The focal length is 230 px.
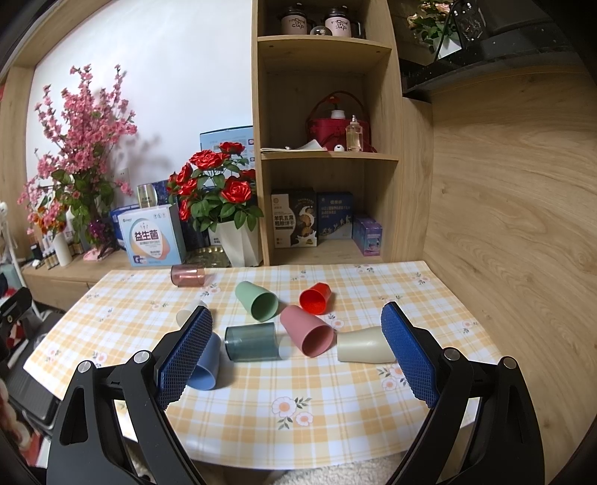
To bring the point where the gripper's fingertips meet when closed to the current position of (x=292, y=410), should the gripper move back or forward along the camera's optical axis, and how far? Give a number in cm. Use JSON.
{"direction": "forward", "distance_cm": 16.2}

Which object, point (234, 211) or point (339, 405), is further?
point (234, 211)

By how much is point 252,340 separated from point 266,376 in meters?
0.07

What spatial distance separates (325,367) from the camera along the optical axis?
1.218ft

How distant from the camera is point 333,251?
88.7cm

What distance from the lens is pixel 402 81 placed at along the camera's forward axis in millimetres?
499

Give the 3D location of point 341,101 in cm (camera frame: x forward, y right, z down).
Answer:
(76.5, 18.5, -57.7)

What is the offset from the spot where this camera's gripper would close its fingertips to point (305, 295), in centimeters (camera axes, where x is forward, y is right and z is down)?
(39.2, 2.3, 7.2)

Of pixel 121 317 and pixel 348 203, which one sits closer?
pixel 121 317

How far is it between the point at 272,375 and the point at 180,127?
1059 mm

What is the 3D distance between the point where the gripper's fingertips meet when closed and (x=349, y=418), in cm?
27.3

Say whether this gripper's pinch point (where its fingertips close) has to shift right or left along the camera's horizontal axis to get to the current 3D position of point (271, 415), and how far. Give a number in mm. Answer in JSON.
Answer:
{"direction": "left", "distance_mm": 36}

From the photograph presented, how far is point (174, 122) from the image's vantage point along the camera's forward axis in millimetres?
858

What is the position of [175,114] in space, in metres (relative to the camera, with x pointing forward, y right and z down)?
(0.844, -0.556, -0.624)

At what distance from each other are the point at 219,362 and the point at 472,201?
67.5 centimetres

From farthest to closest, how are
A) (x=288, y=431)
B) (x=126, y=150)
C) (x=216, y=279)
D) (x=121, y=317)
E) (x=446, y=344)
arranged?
1. (x=126, y=150)
2. (x=216, y=279)
3. (x=121, y=317)
4. (x=446, y=344)
5. (x=288, y=431)

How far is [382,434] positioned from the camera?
0.23 meters

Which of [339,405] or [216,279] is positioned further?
[216,279]

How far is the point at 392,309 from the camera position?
0.10 m

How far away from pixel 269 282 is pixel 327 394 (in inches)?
14.94

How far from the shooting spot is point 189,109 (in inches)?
32.97

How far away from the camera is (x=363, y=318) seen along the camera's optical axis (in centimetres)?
49.0

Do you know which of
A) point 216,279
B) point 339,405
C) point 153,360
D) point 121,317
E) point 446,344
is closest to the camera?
point 153,360

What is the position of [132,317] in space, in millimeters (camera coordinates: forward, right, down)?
(482, -431, 186)

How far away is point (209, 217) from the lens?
661 mm

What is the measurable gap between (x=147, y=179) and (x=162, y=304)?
75.8 cm

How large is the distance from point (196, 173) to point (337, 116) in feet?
1.78
